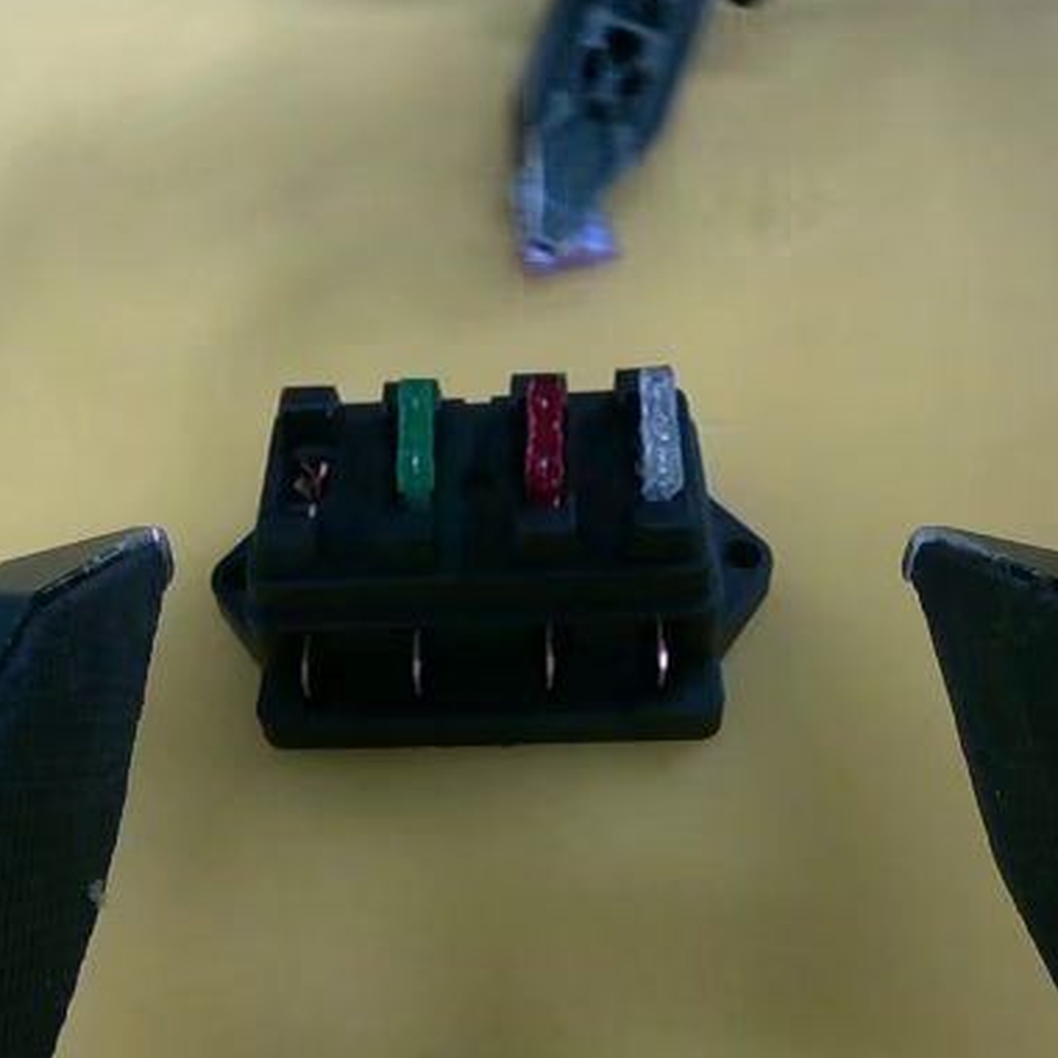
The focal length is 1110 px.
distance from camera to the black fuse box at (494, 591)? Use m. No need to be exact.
~0.14 m.
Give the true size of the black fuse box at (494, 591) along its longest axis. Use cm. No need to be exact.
~8 cm.
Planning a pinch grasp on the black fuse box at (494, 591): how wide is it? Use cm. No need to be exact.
~5 cm.
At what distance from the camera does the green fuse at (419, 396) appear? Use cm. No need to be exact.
~15 cm.
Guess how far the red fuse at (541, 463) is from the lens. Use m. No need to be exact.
~0.14 m.
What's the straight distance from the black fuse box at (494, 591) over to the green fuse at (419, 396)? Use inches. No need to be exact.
~1 in.
